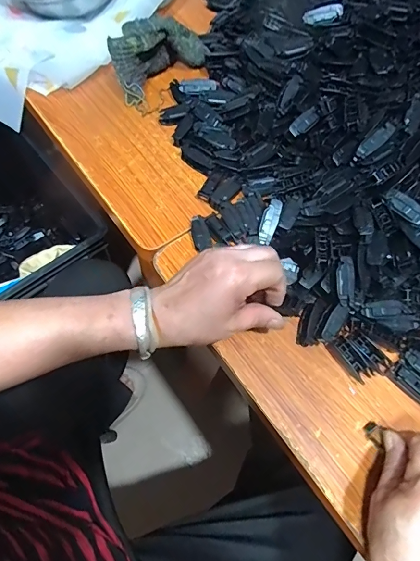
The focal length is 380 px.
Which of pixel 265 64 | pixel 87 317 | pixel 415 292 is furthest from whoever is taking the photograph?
pixel 265 64

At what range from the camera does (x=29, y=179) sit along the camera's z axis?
0.952m

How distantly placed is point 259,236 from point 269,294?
3.48 inches

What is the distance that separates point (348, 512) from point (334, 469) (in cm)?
3.4

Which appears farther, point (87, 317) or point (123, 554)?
point (123, 554)

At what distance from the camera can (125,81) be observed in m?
0.470

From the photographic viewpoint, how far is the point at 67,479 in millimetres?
413

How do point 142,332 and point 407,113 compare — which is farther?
point 407,113

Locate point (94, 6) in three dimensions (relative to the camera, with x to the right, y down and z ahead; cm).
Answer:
(-16.5, -39.1, 53.5)

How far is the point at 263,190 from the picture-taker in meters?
0.437

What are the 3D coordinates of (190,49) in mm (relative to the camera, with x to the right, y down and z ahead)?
(-26, -312, 508)

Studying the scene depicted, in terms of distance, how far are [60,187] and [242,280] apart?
0.854 meters

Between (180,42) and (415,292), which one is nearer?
(415,292)

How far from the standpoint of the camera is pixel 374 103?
42.3 cm

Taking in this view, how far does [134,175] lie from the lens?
45.5cm

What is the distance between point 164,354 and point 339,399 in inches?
23.93

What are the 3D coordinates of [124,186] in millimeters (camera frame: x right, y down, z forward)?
(-102, -112, 445)

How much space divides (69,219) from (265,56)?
737 mm

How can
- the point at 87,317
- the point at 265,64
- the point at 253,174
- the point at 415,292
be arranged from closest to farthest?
the point at 87,317, the point at 415,292, the point at 253,174, the point at 265,64

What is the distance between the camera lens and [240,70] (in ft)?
1.609

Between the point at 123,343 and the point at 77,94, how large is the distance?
1.226ft

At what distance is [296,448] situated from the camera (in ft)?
1.126

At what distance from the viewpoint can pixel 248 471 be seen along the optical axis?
681mm
